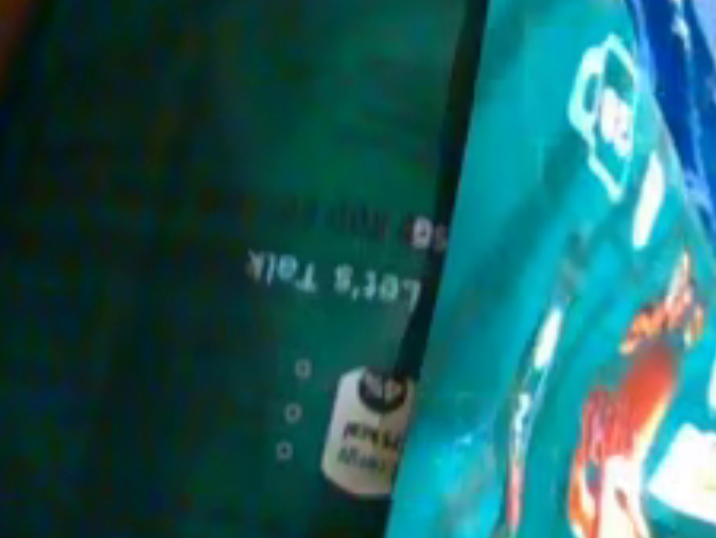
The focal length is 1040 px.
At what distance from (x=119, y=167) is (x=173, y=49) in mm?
15

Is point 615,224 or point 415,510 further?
point 615,224

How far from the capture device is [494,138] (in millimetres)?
101

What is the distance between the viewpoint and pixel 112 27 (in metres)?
0.12

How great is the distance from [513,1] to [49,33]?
0.06m

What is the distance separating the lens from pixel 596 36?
11.6 centimetres

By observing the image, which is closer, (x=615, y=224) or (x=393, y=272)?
(x=393, y=272)

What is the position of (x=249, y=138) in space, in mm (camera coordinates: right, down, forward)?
(-11, -13, 105)

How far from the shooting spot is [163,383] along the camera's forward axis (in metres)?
0.10

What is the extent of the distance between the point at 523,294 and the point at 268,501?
0.03m

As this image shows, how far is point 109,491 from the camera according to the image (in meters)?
0.10

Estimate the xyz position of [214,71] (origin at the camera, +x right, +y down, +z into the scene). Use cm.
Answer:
(-1.5, -2.1, 11.0)

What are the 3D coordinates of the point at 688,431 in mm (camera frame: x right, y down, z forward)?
(69, 34, 217)

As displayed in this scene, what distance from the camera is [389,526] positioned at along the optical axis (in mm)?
90

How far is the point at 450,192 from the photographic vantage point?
0.10m

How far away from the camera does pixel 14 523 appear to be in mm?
101

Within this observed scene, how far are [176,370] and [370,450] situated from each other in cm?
2.0

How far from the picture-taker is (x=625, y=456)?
6.95 inches
